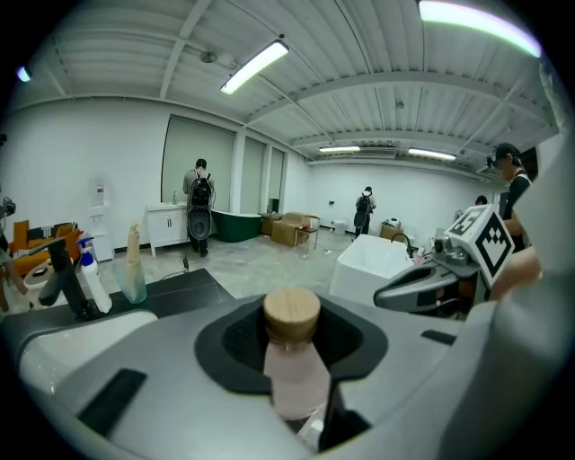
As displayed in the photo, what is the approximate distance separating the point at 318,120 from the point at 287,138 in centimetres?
127.1

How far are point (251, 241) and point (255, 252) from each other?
61.0 centimetres

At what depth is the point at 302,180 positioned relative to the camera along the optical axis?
15.507 feet

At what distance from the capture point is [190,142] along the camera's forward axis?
2.048 meters

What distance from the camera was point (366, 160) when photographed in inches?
134.21

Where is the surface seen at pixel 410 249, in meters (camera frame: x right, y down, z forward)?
(1.303, 0.213, 1.147)

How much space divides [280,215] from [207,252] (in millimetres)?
1967

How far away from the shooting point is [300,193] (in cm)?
483.2

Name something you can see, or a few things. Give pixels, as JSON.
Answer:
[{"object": "pale pink bottle", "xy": [294, 360]}]

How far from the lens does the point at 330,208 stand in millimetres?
4624

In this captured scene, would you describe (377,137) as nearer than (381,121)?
No

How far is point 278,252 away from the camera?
2.462m

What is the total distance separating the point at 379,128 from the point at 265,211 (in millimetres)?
3556

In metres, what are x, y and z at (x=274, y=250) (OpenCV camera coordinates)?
(-0.258, 0.395, 2.524)

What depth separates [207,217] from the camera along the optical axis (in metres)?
1.743

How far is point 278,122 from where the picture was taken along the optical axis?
8.897 feet

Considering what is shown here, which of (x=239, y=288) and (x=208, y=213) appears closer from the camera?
(x=239, y=288)

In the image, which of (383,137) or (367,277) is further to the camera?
(383,137)
